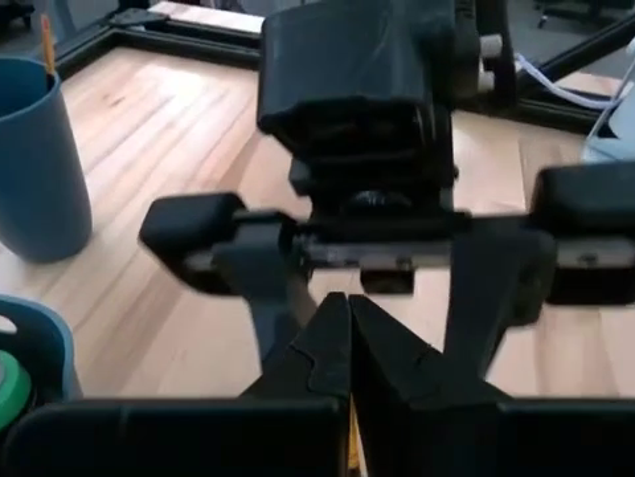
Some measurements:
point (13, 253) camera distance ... 0.305 meters.
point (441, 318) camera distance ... 0.304 meters.
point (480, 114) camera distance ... 0.512 meters.
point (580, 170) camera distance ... 0.133 meters.
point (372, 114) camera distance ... 0.119 meters.
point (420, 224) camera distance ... 0.155 meters.
